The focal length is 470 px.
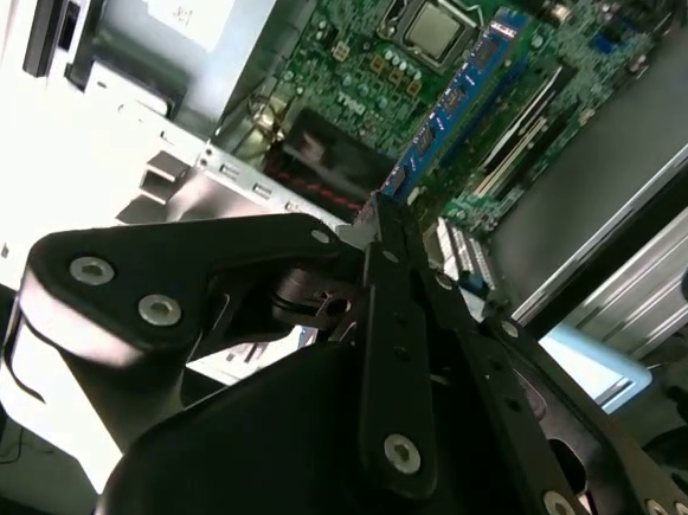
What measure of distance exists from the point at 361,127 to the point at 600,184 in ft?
0.651

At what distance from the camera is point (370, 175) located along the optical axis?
12.95 inches

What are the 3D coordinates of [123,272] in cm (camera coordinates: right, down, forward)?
(-3.6, 0.3, 7.8)

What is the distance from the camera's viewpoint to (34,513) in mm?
2168

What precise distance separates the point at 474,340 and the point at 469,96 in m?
0.096

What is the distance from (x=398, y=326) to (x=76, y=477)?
95.46 inches

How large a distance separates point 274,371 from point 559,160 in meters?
0.403

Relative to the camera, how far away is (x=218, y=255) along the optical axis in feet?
0.303

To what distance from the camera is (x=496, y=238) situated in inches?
17.50

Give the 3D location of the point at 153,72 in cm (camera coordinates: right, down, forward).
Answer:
(-10.7, -10.4, 26.4)

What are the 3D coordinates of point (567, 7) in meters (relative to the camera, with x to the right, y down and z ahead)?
(0.169, -0.188, 0.346)

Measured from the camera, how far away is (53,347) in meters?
0.073

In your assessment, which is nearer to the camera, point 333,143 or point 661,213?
point 661,213

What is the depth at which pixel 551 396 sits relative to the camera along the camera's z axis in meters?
0.107

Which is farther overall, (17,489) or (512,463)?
(17,489)

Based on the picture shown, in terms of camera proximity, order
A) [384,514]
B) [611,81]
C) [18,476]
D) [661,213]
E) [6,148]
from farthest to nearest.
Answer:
1. [18,476]
2. [6,148]
3. [611,81]
4. [661,213]
5. [384,514]

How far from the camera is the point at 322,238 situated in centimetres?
11.5

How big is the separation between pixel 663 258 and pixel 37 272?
1.844 ft

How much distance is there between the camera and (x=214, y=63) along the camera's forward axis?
0.261 metres

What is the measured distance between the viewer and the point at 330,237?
0.387 ft

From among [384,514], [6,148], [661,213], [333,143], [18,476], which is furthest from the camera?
[18,476]

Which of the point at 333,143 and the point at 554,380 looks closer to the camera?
the point at 554,380

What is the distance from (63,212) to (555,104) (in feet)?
1.624
